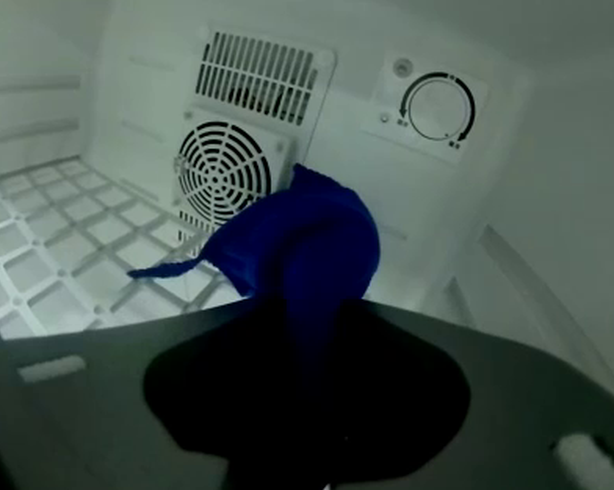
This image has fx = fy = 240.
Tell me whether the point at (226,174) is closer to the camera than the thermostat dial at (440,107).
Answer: No.
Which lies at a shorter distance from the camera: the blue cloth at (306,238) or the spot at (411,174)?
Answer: The blue cloth at (306,238).
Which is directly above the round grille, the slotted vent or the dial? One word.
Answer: Vent
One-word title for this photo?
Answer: Fridge
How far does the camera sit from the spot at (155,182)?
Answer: 18.5 centimeters.
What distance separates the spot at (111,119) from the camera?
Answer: 16.2 centimeters.
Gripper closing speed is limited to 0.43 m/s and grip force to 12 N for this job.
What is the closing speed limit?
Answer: The closing speed limit is 0.43 m/s.
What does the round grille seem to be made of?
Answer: White plastic
